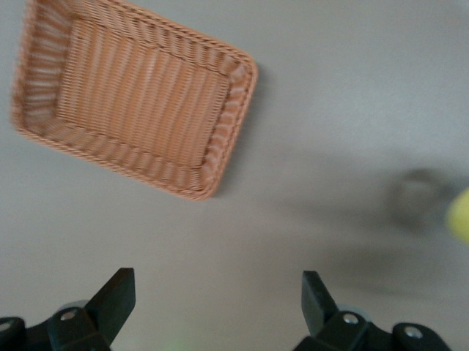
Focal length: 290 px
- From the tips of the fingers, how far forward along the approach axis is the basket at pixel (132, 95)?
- 33.9 centimetres along the approach axis.
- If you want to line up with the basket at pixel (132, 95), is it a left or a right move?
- The answer is left.
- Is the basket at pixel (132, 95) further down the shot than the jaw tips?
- No.
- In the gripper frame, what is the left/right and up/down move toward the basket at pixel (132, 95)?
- It's 17.0 centimetres to the left and 17.7 centimetres up in the gripper's frame.
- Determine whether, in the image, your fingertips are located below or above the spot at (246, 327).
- In the image, the fingertips are above the spot at (246, 327).
